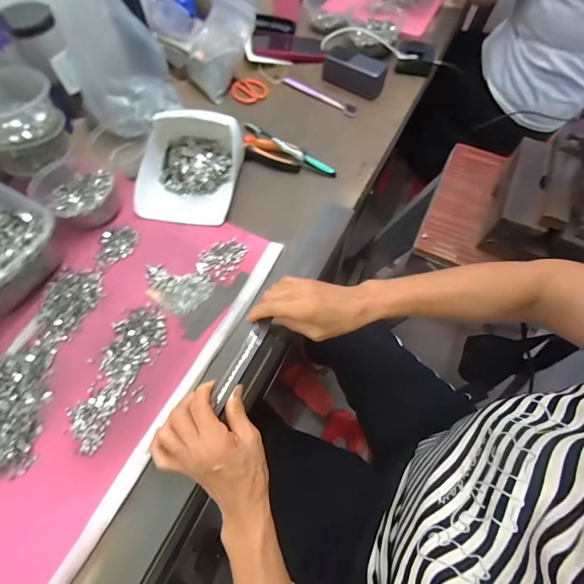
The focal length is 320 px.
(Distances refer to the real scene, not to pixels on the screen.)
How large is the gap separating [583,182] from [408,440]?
46.2cm

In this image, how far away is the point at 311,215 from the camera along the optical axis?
52.3 cm

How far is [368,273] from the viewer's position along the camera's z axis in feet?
3.911

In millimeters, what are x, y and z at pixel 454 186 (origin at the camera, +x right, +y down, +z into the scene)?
(307, -200, 607)

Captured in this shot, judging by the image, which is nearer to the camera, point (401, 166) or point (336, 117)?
point (336, 117)

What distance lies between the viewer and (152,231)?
0.490 meters

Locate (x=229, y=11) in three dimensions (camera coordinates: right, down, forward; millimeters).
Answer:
(-125, -560, 639)

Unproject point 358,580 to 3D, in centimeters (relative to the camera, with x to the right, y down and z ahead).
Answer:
(9.2, 39.6, 44.0)

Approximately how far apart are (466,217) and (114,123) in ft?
2.099

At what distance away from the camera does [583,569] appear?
0.163 metres

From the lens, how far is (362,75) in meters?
0.647

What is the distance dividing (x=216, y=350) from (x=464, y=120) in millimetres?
1049

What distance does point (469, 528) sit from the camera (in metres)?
0.242

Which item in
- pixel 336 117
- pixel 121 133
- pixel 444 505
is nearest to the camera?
pixel 444 505

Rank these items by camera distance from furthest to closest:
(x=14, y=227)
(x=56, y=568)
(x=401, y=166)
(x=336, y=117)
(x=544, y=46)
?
(x=401, y=166) → (x=544, y=46) → (x=336, y=117) → (x=14, y=227) → (x=56, y=568)

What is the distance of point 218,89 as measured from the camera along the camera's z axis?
2.113 feet

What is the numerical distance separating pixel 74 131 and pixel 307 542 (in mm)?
829

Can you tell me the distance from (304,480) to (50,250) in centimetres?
52.7

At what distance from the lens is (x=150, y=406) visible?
1.240 feet

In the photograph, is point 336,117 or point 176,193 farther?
point 336,117

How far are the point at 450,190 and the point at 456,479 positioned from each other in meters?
0.506

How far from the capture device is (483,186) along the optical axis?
1.981 ft

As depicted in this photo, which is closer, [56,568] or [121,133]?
[56,568]
